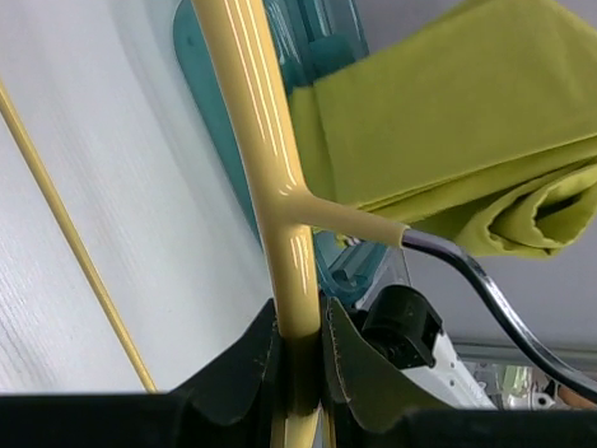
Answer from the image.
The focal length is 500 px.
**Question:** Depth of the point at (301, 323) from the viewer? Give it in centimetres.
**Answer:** 11.5 centimetres

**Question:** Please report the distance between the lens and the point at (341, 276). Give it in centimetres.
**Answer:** 58.4 centimetres

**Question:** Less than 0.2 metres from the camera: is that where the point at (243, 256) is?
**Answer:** no

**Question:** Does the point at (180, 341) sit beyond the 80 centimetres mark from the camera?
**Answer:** no

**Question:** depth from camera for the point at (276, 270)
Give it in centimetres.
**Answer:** 11.0 centimetres

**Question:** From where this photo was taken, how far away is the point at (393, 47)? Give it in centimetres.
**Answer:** 50.1 centimetres

